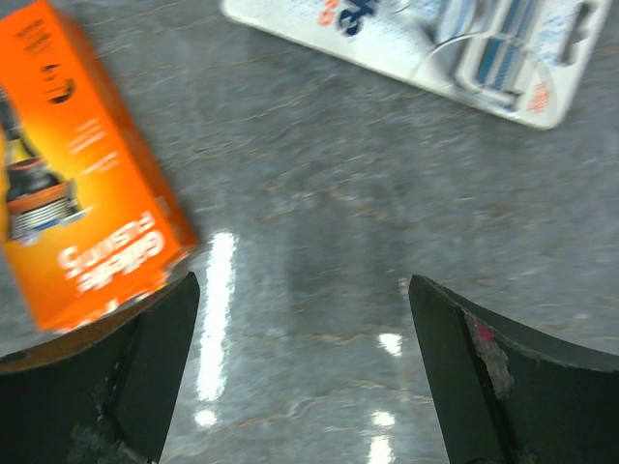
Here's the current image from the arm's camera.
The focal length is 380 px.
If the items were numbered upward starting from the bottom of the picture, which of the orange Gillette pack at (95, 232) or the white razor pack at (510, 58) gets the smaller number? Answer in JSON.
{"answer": "the orange Gillette pack"}
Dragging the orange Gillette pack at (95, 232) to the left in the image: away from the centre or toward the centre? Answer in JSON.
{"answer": "away from the centre"}
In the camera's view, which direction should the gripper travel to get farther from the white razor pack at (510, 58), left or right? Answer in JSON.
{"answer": "left"}
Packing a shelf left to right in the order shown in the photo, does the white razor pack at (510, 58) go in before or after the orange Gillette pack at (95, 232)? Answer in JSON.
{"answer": "after"}
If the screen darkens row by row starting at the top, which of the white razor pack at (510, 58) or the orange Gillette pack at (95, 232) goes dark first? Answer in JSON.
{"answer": "the white razor pack"}
